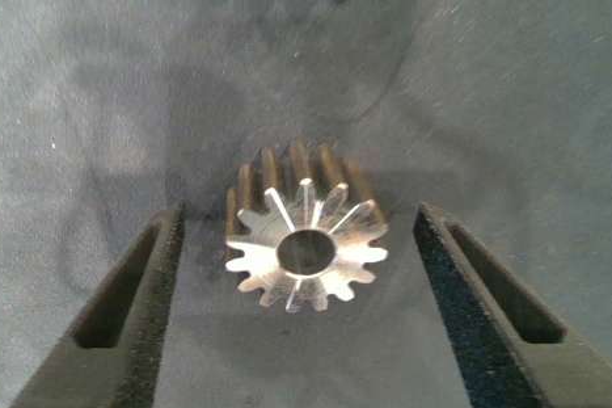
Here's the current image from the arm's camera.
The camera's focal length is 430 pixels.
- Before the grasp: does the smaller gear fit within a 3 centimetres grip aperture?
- No
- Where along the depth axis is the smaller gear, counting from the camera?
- 11.3 centimetres
